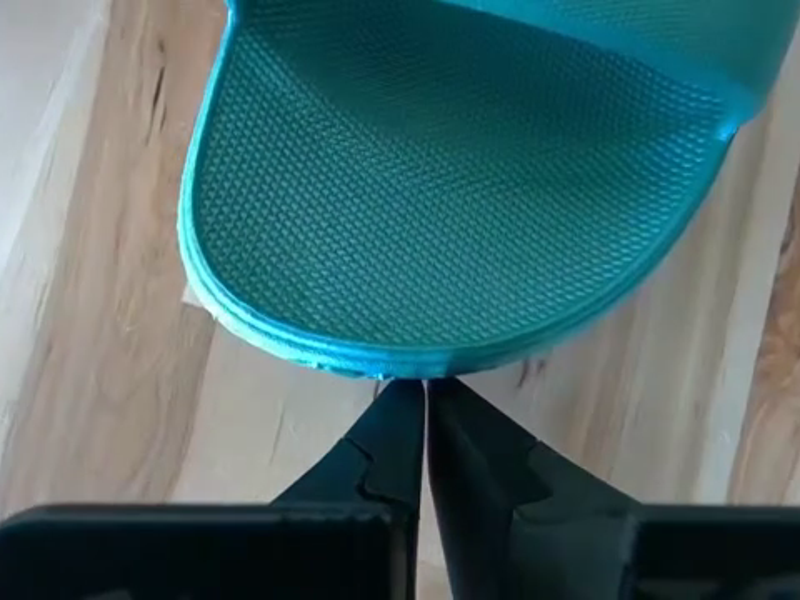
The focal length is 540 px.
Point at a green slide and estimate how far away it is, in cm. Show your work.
Location: (465, 182)
Edges: (182, 190), (707, 190)
Size in the image = 707 − 182 = 525 px
Real size ≈ 10.8 cm
Distance = focal length × real size / size in the image = 540 × 10.8 / 525 = 11.1 cm
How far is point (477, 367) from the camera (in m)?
0.102
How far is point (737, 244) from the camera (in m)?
0.127
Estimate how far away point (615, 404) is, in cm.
12.4
